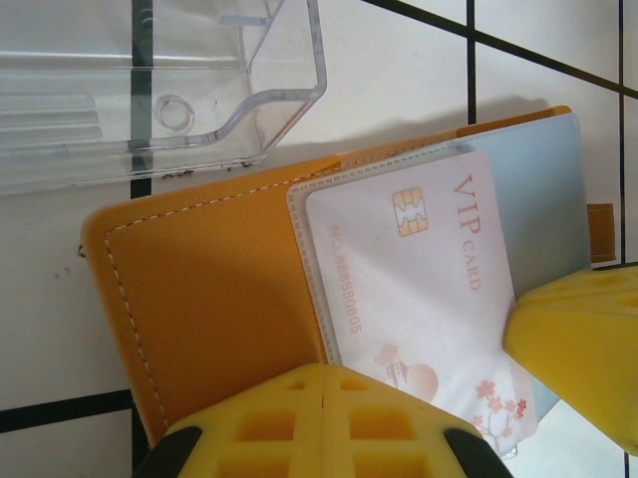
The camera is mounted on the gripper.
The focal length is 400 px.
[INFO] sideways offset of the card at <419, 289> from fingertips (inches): 1 to the right
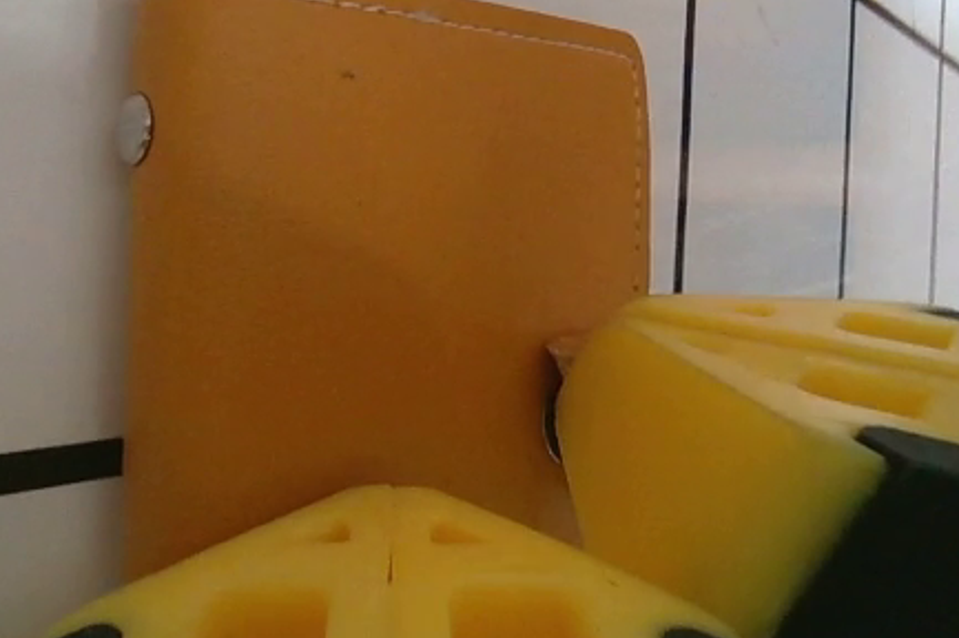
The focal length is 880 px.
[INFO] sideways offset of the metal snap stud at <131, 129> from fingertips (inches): 1 to the left
